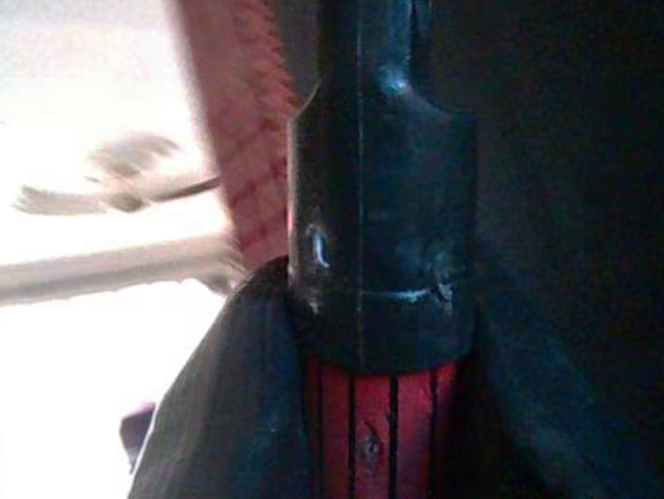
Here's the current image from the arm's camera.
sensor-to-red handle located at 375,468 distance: 3 inches.
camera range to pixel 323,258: 3 inches.
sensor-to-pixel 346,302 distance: 3 inches.
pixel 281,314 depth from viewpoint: 3 inches.
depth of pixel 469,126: 3 inches.
